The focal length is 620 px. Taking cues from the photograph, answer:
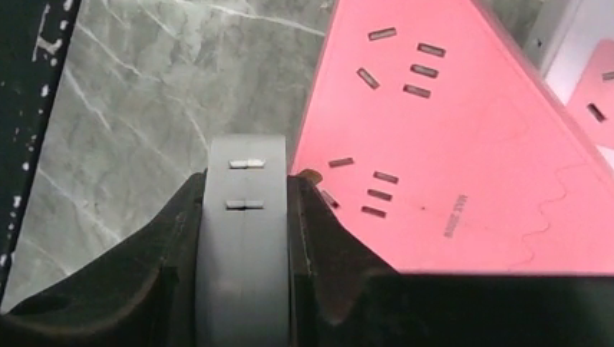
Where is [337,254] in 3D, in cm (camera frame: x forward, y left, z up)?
(9.8, -0.5, -1.2)

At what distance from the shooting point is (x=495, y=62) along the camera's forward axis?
0.17 m

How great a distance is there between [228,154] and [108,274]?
4.9 centimetres

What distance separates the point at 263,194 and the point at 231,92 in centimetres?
13.2

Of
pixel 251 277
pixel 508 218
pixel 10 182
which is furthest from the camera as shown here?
pixel 10 182

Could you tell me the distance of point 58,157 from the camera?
0.27 meters

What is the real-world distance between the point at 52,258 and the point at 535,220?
0.22 meters

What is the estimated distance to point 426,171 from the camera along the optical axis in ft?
0.62

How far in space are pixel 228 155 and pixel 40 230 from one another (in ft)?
0.65

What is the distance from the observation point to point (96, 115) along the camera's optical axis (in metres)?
0.26

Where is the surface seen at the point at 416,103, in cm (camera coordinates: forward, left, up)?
(17.9, -3.1, 2.0)

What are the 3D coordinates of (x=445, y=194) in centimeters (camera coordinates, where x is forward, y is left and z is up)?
(19.1, -4.1, -0.6)

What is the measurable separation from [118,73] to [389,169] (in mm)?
126

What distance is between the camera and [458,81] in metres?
0.17

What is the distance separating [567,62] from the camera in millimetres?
197

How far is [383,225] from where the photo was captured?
0.20 meters

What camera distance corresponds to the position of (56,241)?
296 mm

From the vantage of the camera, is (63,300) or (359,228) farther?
(359,228)

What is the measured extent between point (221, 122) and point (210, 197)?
0.14 metres

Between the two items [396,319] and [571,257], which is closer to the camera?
[396,319]

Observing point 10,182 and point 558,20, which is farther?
point 10,182

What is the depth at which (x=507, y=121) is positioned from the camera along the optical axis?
177 millimetres

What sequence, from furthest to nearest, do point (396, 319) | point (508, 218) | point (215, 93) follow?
point (215, 93), point (508, 218), point (396, 319)
